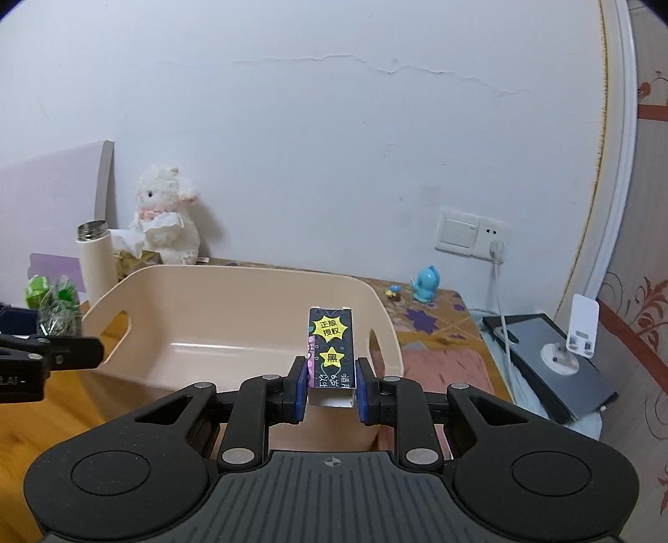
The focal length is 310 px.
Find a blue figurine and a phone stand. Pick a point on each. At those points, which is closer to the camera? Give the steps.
Blue figurine: pixel (426, 284), depth ≈ 57.4 cm
Phone stand: pixel (583, 326), depth ≈ 43.6 cm
Comparison: 43.6 < 57.4
Closer to the camera: phone stand
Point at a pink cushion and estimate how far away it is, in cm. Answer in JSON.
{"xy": [447, 372], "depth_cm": 29.9}
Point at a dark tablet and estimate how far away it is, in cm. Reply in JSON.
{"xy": [557, 391], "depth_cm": 43.0}
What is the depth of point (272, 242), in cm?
65.1
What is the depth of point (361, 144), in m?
0.55
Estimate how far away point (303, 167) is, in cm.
57.4
